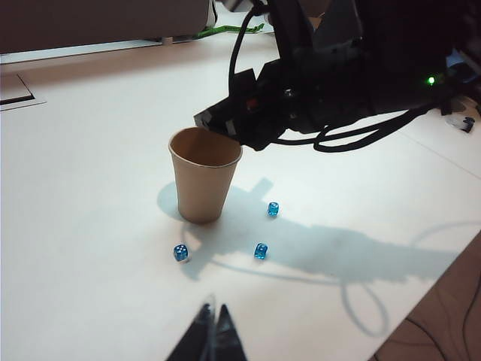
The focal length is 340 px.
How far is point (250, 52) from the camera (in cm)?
82.5
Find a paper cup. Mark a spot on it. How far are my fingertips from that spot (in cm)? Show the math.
Where the fingertips would meet: at (213, 318), depth ≈ 9.5 cm
Paper cup: at (206, 157), depth ≈ 39.6 cm
Ahead = object depth - fingertip depth = 39.6 - 9.5 = 30.1 cm
Right of the fingertips ≈ -3.8 cm
Down from the fingertips ≈ -6.6 cm
Distance = √(ahead² + right² + down²) = √(30.1² + (-3.8)² + (-6.6)²) = 31.0 cm
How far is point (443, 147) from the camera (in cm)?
62.3
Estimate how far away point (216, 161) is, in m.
0.400
